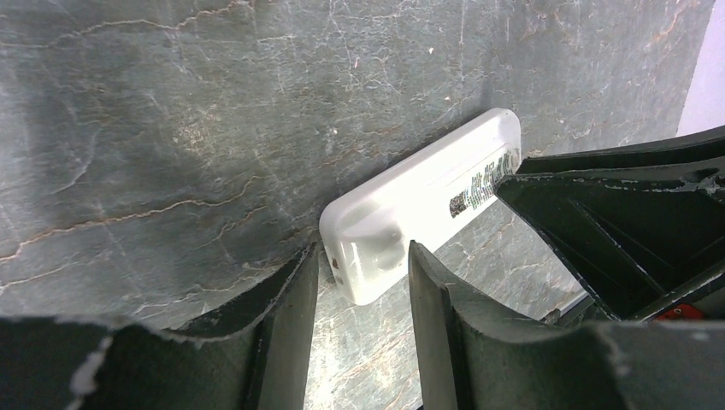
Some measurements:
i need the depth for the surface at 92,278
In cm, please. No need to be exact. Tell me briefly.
Looks like 10 cm.
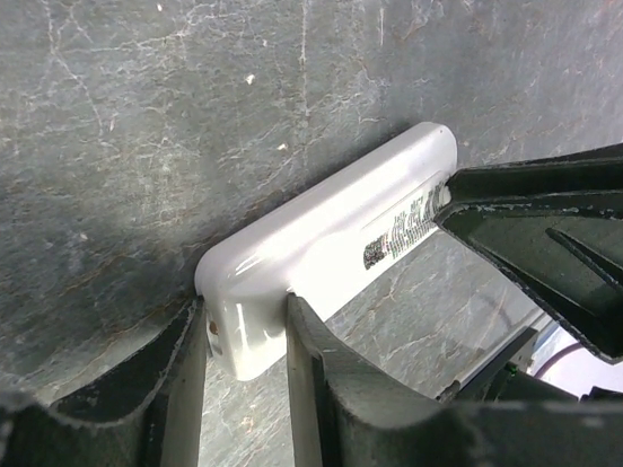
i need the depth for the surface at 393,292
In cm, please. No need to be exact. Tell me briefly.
Looks like 25 cm.
